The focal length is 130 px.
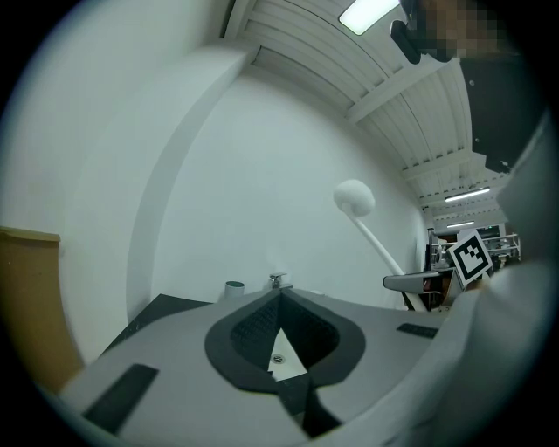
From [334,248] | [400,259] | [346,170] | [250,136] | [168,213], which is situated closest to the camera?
[168,213]

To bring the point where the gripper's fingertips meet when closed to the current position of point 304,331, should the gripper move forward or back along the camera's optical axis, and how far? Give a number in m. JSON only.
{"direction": "back", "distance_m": 0.038}

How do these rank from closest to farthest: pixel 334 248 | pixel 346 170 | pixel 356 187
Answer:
pixel 356 187 → pixel 334 248 → pixel 346 170

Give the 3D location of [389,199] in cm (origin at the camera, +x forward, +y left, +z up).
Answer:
(141.2, -142.0, 31.9)

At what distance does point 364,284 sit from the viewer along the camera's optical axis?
1.025m

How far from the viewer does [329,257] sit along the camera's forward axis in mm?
867

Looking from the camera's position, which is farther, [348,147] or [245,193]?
[348,147]

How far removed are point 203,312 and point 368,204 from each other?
371 millimetres

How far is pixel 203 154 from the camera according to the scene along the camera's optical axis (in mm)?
591

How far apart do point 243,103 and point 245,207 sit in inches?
30.13

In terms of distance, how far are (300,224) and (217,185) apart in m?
0.517

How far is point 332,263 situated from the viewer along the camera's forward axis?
2.866ft

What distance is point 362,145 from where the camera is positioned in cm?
129.2

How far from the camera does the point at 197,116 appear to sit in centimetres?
49.0

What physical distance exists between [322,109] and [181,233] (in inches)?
63.23

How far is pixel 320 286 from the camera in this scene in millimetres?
814

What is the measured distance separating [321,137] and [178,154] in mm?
1054

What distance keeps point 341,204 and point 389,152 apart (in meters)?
2.397

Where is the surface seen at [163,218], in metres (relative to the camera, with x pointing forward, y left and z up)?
(0.491, 0.536, 0.024)

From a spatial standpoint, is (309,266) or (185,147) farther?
(309,266)

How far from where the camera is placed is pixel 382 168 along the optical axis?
1.426 metres

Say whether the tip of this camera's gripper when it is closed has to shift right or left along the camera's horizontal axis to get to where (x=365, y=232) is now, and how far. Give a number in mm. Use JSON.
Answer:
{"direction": "right", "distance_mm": 185}

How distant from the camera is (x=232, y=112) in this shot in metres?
0.678

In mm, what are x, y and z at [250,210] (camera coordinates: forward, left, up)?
(672, 157, 68)

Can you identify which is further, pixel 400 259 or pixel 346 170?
pixel 400 259

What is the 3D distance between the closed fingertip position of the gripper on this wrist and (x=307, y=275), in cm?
73.4

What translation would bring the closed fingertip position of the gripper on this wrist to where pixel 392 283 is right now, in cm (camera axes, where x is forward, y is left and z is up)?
(8.9, -21.0, -6.2)
